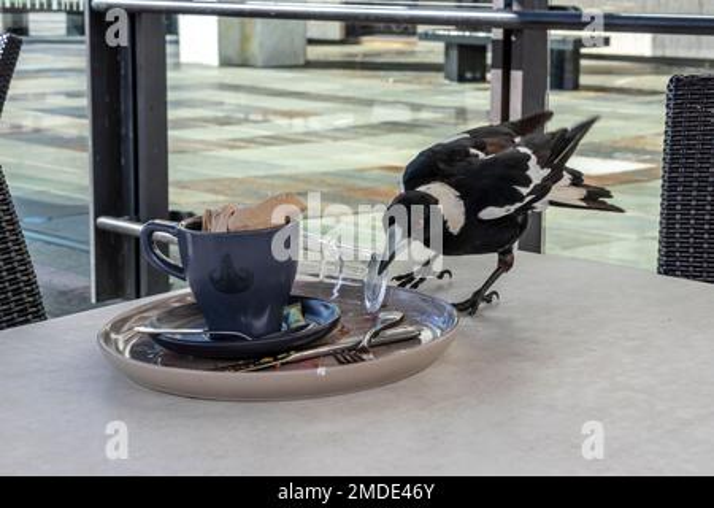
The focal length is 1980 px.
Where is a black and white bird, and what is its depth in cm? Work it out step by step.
Pixel: (486, 194)
Endpoints: (378, 270), (597, 118)
Size in the image = √((597 - 378)² + (270 - 118)²) = 267 px
Physical size ≈ 22.1 cm
Distance from the camera = focal length × physical size / size in the image = 1980 × 22.1 / 267 = 163.9 cm
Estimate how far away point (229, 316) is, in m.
1.50
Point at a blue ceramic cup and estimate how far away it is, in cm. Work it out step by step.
Pixel: (230, 272)
Endpoints: (142, 234), (289, 296)
Size in the image = √((289 - 142)² + (296 - 234)²) = 160 px
Physical size ≈ 12.0 cm
Distance from the camera = focal length × physical size / size in the image = 1980 × 12.0 / 160 = 148.5 cm
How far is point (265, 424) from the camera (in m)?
1.38
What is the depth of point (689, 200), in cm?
211.2
